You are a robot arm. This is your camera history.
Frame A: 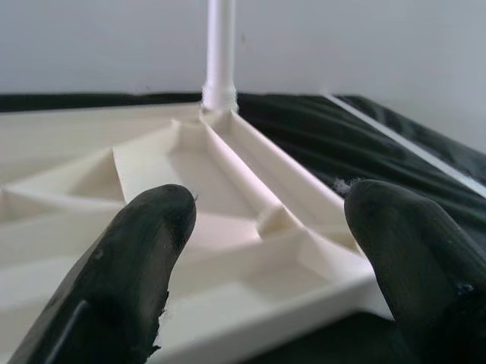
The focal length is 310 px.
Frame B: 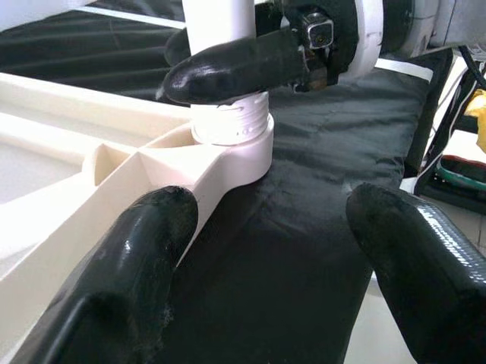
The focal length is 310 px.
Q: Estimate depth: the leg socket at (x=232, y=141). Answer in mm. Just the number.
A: 193
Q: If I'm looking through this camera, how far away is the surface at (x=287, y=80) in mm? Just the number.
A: 156
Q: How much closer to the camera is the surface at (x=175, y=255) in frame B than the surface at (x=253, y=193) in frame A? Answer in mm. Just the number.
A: 188
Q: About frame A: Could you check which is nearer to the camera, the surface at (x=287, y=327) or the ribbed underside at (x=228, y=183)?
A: surface at (x=287, y=327)
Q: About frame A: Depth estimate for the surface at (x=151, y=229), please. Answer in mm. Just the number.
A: 71
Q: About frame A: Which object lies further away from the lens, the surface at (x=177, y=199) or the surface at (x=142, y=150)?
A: surface at (x=142, y=150)
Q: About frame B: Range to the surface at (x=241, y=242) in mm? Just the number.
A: 187
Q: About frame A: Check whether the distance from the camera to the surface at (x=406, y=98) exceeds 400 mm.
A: Yes
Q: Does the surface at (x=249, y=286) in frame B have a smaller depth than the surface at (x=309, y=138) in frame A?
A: Yes
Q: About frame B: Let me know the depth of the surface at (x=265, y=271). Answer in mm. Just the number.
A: 172
